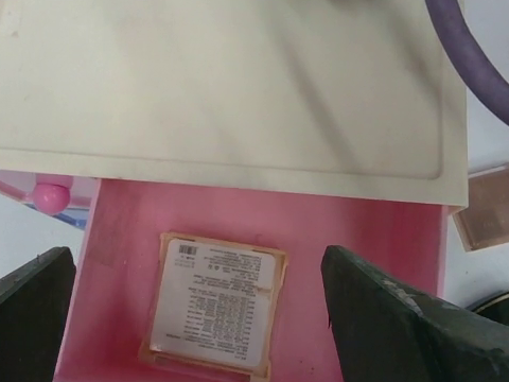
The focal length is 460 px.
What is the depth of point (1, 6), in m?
0.226
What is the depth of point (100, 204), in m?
0.205
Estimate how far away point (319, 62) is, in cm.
20.0
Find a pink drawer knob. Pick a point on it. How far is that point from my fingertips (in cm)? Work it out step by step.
Where the fingertips would meet: at (197, 255), depth ≈ 14.9 cm
Pink drawer knob: at (51, 196), depth ≈ 23.4 cm
Forward = object depth − fingertip depth = 23.4 − 14.9 = 8.5 cm
Right of the fingertips ≈ -7.6 cm
Down from the fingertips ≈ -1.9 cm
Total distance = √(forward² + right² + down²) = √(8.5² + (-7.6)² + (-1.9)²) = 11.6 cm
